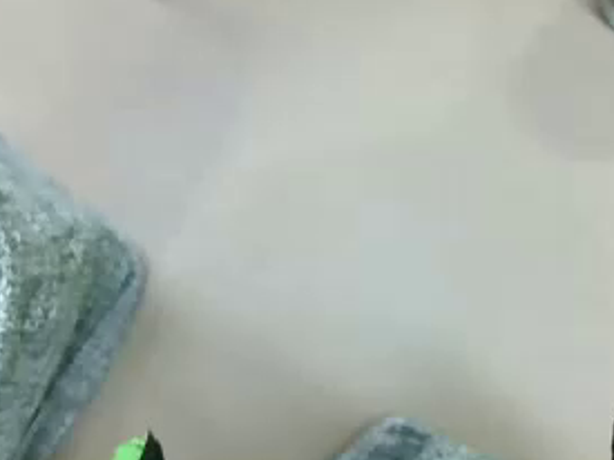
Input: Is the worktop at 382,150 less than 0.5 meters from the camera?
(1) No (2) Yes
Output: (2)
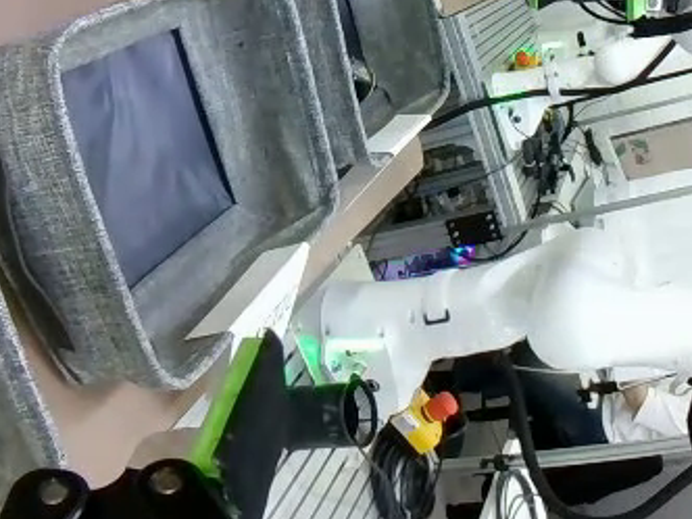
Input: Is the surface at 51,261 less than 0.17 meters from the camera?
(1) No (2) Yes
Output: (1)
